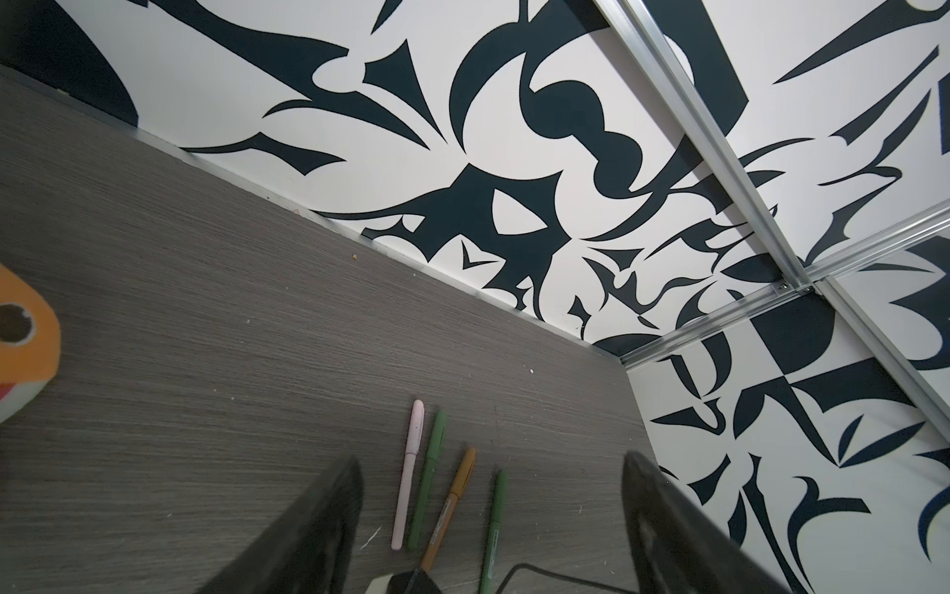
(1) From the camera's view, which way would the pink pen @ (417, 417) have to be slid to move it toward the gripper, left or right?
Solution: Right.
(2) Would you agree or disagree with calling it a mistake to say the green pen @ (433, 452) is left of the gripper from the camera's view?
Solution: Disagree.
